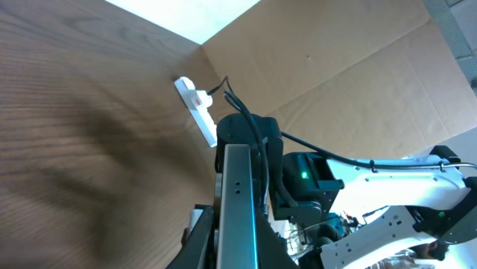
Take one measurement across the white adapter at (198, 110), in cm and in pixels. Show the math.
Physical size ≈ 6.2 cm
Opposite edges: (192, 114), (211, 103)
Size in pixels = sqrt((211 - 192)^2 + (114 - 103)^2) = 22 px
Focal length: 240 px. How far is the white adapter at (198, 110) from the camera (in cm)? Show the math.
Depth = focal length * physical size / size in pixels = 240 * 6.2 / 22 = 67.6 cm
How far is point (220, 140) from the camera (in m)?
0.244
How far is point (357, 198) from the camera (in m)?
0.292
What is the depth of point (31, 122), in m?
0.283
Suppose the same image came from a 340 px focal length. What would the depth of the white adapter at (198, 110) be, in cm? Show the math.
Depth = focal length * physical size / size in pixels = 340 * 6.2 / 22 = 95.8 cm
